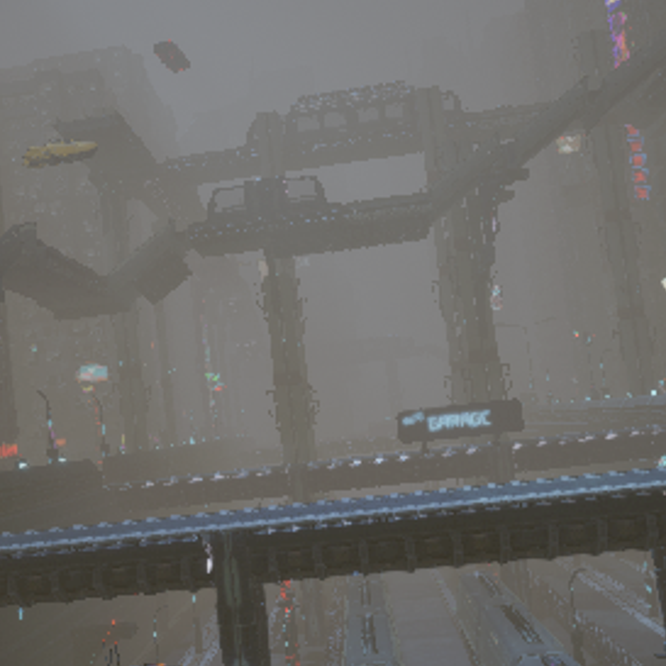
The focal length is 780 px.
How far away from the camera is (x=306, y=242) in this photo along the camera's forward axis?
195ft

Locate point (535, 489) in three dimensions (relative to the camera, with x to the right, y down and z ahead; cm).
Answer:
(592, 474, 2367)

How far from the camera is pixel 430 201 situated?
58561 millimetres

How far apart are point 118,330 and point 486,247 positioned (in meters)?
36.5

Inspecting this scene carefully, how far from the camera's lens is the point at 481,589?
4677cm

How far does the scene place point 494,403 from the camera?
5012 centimetres

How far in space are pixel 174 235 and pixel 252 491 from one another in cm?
2036

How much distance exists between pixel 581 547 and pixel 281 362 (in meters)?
42.4

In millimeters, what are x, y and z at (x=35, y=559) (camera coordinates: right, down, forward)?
(-8980, 6847, 22330)

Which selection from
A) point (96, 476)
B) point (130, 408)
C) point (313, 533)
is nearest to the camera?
point (313, 533)

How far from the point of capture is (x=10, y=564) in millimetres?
22330

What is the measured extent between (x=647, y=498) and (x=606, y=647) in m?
26.8

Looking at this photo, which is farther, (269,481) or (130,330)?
(130,330)

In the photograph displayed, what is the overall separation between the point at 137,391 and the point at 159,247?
20010 mm

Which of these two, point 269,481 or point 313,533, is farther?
point 269,481

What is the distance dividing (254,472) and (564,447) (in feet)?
66.5

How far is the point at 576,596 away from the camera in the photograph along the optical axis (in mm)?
58592

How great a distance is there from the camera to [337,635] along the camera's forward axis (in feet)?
170

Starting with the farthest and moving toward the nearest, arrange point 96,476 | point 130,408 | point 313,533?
1. point 130,408
2. point 96,476
3. point 313,533

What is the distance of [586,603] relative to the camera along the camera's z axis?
56248mm

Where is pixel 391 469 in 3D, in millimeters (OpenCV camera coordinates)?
(3717, 9371, 52670)

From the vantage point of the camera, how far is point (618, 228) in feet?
245
